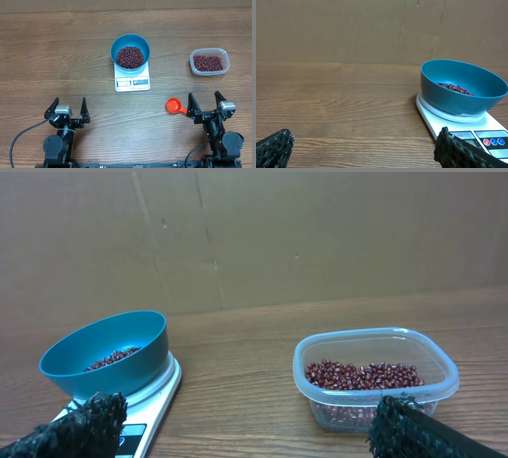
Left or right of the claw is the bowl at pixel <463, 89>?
Right
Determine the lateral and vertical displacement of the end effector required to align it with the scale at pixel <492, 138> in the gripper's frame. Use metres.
0.239 m right / 0.145 m down
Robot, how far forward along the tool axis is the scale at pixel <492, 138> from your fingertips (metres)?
0.141 m
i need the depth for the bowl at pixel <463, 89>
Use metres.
0.385 m
